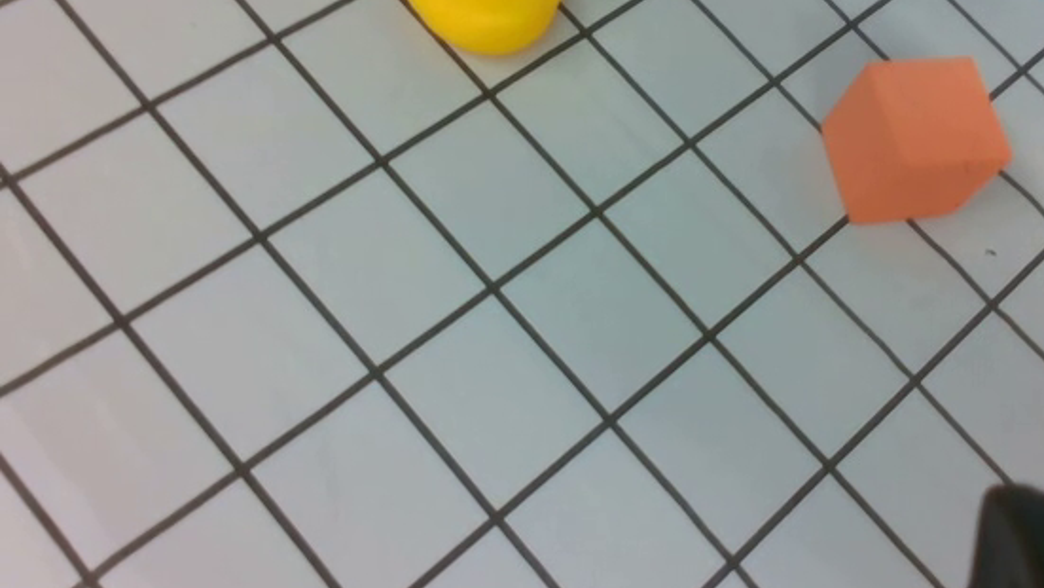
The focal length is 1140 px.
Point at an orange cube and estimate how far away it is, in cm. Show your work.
Pixel: (912, 139)
Opposite edges: (830, 165), (993, 111)
Apparent size = sqrt((993 - 830)**2 + (165 - 111)**2) = 172 px
Actual size ~ 5.0 cm
Distance from the camera = focal length * actual size / apparent size = 1140 * 5.0 / 172 = 33.1 cm
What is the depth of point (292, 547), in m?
0.28
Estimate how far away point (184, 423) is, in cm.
29.1
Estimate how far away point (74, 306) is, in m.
0.30
